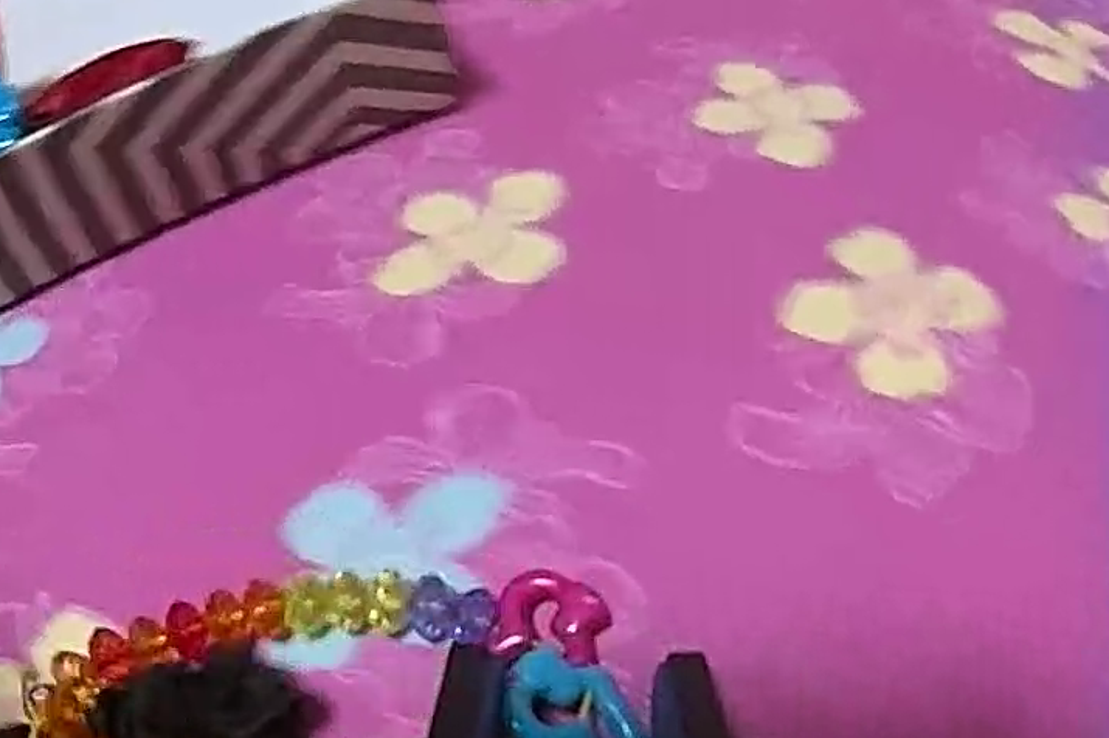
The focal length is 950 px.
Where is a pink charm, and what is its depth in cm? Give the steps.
Position in the image: (576, 616)
Opposite edges: (498, 612), (612, 622)
Size in pixels = sqrt((612 - 498)^2 + (622 - 612)^2) = 114 px
Actual size: about 1.7 cm
Depth = focal length * actual size / size in pixels = 950 * 1.7 / 114 = 14.2 cm
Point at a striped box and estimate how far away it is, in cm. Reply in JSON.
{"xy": [360, 70], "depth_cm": 19.4}
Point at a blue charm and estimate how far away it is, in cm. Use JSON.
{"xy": [593, 734], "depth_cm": 11.6}
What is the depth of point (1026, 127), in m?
0.203
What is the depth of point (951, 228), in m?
0.183
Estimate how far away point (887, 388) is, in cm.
16.0
